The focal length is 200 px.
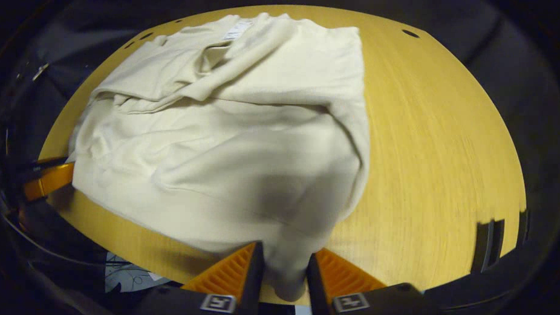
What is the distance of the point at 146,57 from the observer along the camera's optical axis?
10.59 inches

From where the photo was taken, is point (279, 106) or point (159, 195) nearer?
point (159, 195)

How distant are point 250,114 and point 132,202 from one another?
0.162 m

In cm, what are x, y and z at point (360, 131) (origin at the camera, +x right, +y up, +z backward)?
(7.3, 2.7, -16.2)

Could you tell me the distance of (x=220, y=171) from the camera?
15.4cm

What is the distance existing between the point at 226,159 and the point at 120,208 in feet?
0.443

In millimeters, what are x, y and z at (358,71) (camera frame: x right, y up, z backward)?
(104, 129, -217)

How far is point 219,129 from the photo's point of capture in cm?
19.1

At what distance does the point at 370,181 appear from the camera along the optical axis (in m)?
0.156

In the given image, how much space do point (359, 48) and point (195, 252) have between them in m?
0.370

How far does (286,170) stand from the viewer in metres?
0.153

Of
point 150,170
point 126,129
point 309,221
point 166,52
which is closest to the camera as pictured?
point 309,221

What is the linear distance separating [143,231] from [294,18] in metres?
0.531

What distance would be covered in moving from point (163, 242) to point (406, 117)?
29.6 centimetres

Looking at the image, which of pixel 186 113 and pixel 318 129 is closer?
pixel 318 129

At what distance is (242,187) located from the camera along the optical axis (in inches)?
5.87

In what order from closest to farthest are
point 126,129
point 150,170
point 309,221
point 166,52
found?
point 309,221 < point 150,170 < point 126,129 < point 166,52

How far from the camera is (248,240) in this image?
13.4cm

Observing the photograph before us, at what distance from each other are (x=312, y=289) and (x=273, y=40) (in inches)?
12.30

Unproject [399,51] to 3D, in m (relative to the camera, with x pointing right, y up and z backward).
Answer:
(0.237, 0.243, -0.274)

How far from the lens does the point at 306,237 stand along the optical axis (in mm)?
128

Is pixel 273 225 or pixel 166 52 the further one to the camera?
pixel 166 52

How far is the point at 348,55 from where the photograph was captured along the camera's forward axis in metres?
0.236
